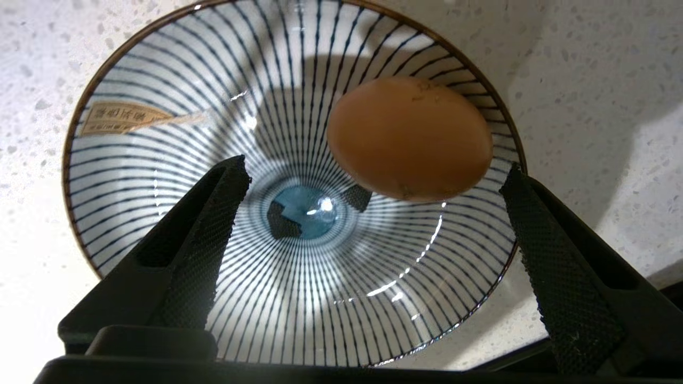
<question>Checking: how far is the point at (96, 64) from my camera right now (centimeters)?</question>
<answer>Around 12.5 cm.</answer>
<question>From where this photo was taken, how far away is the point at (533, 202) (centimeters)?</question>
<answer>Around 10.5 cm.</answer>
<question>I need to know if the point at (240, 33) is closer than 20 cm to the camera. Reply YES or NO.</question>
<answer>YES.</answer>
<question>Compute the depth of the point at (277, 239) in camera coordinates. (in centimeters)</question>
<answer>Around 16.7 cm.</answer>
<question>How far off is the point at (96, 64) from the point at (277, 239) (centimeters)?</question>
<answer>Around 10.0 cm.</answer>
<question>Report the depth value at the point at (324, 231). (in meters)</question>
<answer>Around 0.166 m.</answer>
